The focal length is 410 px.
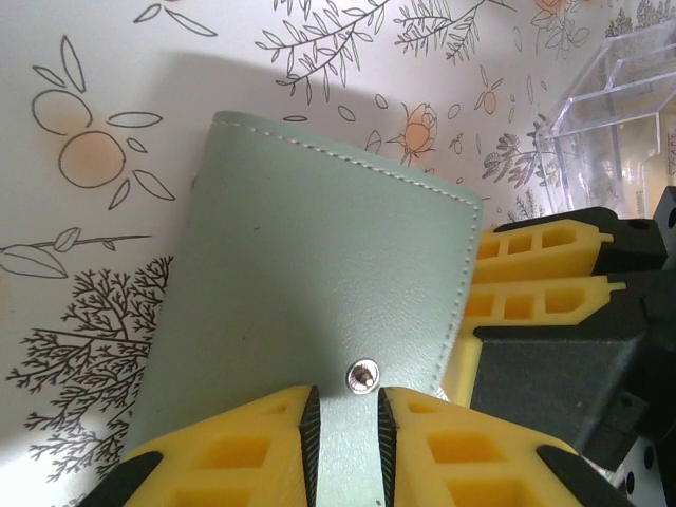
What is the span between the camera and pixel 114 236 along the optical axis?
0.091 meters

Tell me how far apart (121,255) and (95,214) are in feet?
0.034

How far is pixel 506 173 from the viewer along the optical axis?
7.54 inches

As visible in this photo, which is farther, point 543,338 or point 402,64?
point 402,64

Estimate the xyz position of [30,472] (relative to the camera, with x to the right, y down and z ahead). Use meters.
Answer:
(-0.068, 0.047, 0.088)

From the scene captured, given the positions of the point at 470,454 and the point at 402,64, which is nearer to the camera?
the point at 470,454

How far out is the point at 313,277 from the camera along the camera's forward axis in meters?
0.093

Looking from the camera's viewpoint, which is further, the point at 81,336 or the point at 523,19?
the point at 523,19

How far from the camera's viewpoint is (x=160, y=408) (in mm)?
87

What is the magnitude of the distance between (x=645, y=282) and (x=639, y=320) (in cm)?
1.3

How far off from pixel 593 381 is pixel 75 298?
0.123 meters

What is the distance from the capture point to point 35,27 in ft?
0.252

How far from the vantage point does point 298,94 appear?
0.115 metres

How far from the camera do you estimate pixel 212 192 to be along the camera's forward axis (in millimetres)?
86

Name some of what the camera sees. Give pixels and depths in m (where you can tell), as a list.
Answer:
- metal snap stud (362, 375): 0.101 m
- white floral-printed table cover (95, 85): 0.084 m
- clear plastic tray (618, 95)

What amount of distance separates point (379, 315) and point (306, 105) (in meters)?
0.063

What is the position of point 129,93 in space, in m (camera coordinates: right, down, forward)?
(-0.046, -0.035, 0.088)

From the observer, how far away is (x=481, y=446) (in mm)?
68
